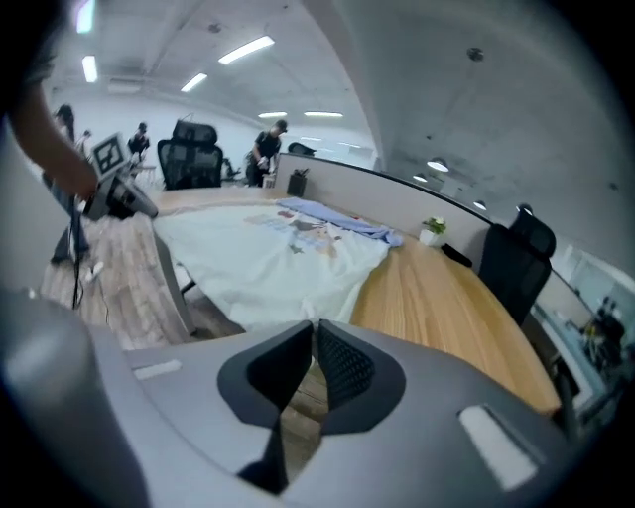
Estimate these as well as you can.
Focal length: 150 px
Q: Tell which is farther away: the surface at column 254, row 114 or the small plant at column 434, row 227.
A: surface at column 254, row 114
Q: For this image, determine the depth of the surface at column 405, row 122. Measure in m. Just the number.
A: 2.94
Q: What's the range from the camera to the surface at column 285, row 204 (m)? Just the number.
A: 0.54
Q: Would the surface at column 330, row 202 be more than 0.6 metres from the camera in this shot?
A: yes
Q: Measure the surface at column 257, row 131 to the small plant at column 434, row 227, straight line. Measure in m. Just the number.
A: 7.41
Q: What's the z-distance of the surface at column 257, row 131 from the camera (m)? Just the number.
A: 5.20
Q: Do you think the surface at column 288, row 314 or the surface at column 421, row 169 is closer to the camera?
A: surface at column 288, row 314
